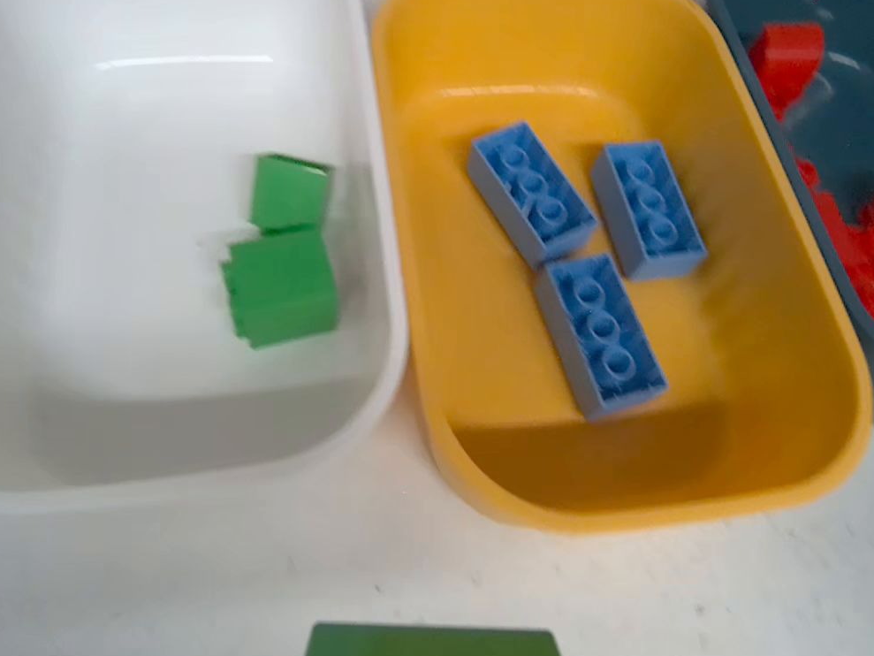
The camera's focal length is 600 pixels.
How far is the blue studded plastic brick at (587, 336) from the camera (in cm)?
26.2
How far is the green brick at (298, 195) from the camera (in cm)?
26.3
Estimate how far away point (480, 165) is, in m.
0.29
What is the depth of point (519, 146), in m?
0.30
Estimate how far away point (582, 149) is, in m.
0.32
